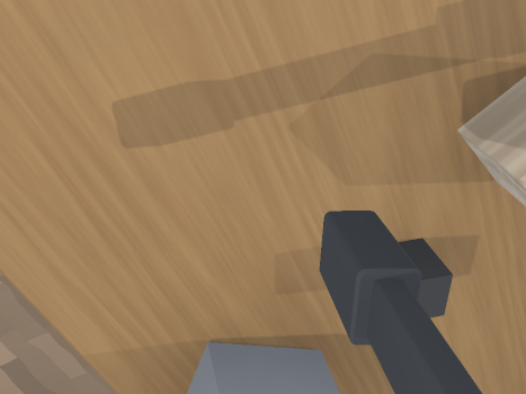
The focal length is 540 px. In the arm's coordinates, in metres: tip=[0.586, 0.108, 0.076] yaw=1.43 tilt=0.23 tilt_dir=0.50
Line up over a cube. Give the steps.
Cube: at (522, 142)
Where the gripper would land: (120, 125)
Offset right in the picture ~ 0.105 m
Offset up in the picture ~ -0.003 m
Picture right, in the arm's axes = (cos(yaw), sin(yaw)) = (cos(1.43), sin(1.43)) = (0.140, 0.990)
Picture up, in the arm's axes = (-sin(yaw), cos(yaw)) = (-0.990, 0.140)
Move = offset right * picture right + offset up * picture up = 0.105 * (0.140, 0.990) + (-0.003) * (-0.990, 0.140) = (0.018, 0.104) m
Target = tip + move = (0.586, 0.108) + (0.018, 0.104) = (0.604, 0.212) m
Distance to move = sqrt(0.018**2 + 0.104**2) = 0.106 m
Lined up before moving (within 0.02 m)? 0.106 >= 0.02, so no
